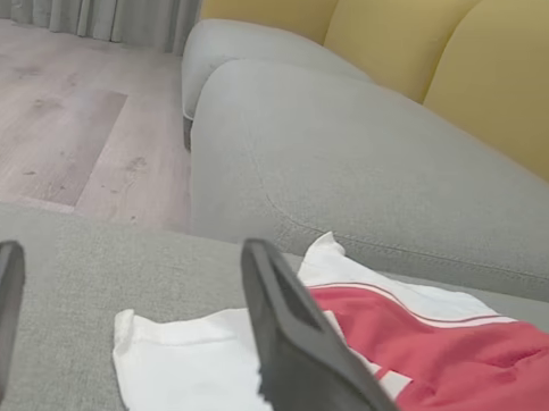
Which one is more distant from the lens: point (174, 44) or point (375, 351)? Answer in a sentence.
=> Point (174, 44) is the more distant one.
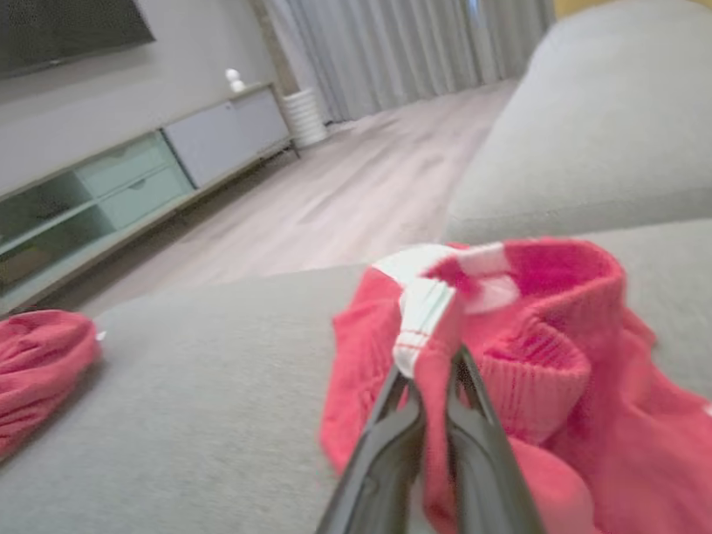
Which one is more distant from the lens: the shorts at (567, 409) or point (77, 284)? Answer in a sentence.
=> Point (77, 284) is the more distant one.
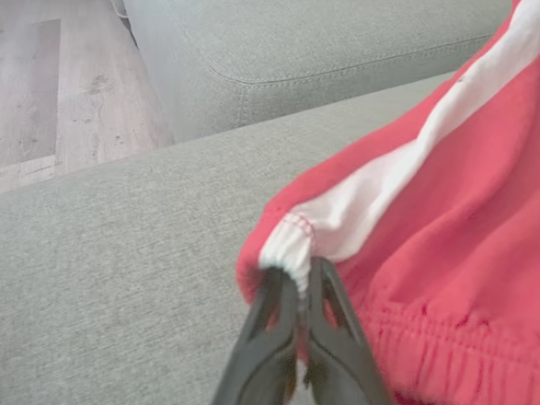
Which one is more distant from the lens: point (456, 237) or point (354, 26)? Answer in a sentence.
=> Point (354, 26) is the more distant one.
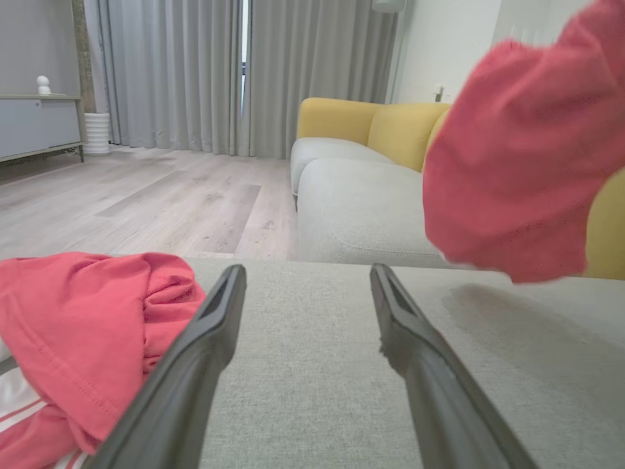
Which one is more distant from the lens: point (176, 71) or point (545, 375)? Answer in a sentence.
=> Point (176, 71) is the more distant one.
